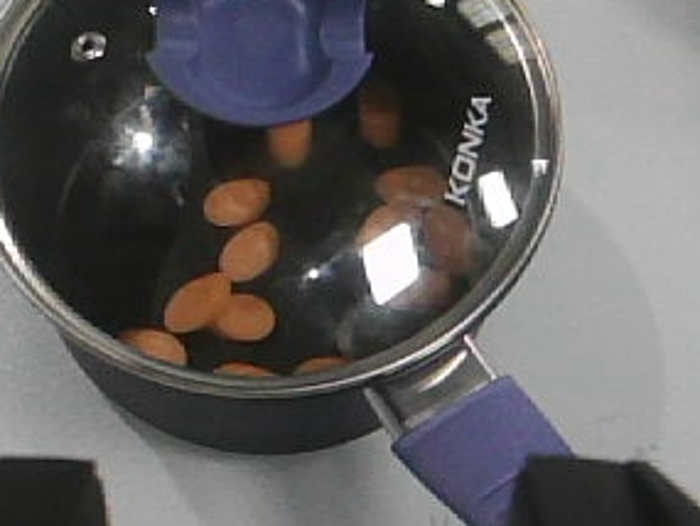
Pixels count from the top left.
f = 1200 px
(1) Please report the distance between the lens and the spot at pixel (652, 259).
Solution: 43.8 cm
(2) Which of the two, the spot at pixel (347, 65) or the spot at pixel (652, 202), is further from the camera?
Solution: The spot at pixel (652, 202)
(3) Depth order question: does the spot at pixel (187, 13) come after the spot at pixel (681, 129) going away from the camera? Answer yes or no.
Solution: No
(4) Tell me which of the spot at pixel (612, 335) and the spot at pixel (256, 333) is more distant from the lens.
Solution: The spot at pixel (612, 335)
